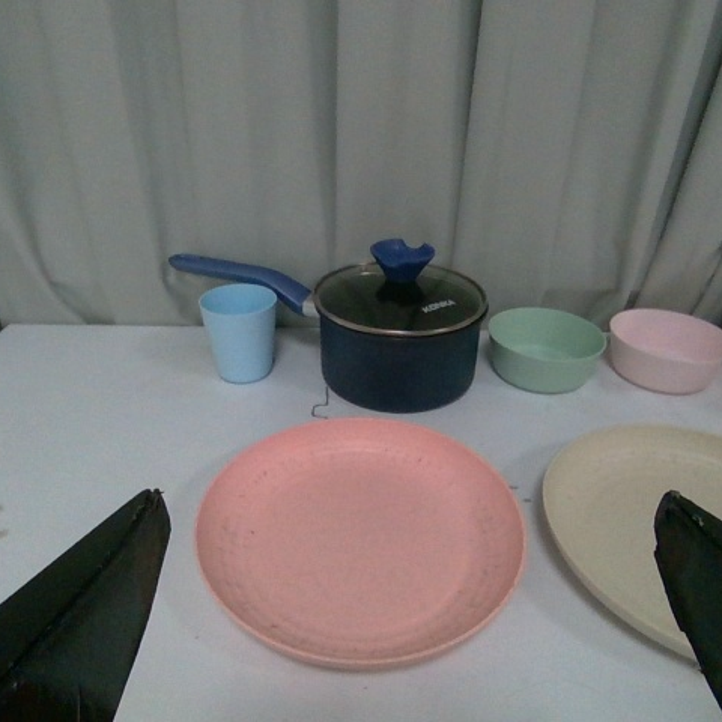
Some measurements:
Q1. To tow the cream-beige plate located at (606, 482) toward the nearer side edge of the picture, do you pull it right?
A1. yes

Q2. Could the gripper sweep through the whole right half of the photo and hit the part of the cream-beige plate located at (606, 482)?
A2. yes

